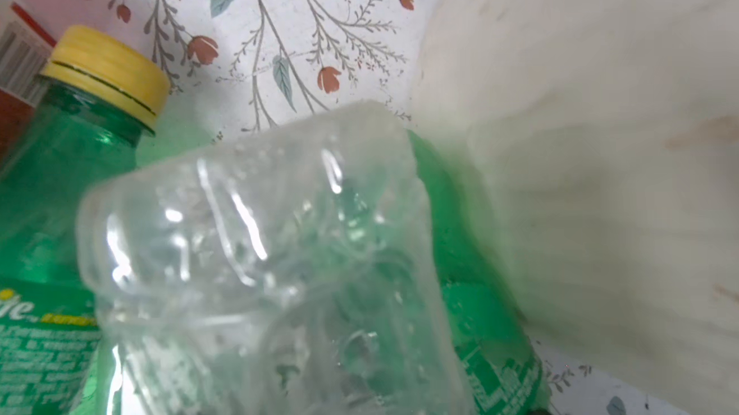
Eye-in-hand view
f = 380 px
### How wide is the yellow cap at pixel <94, 63> from the gripper's point of view (cm)? Format: JSON
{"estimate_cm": 1.6}

### What distance separates the yellow cap at pixel <94, 63> from the camera (cm)? Format: JSON
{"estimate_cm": 10.5}

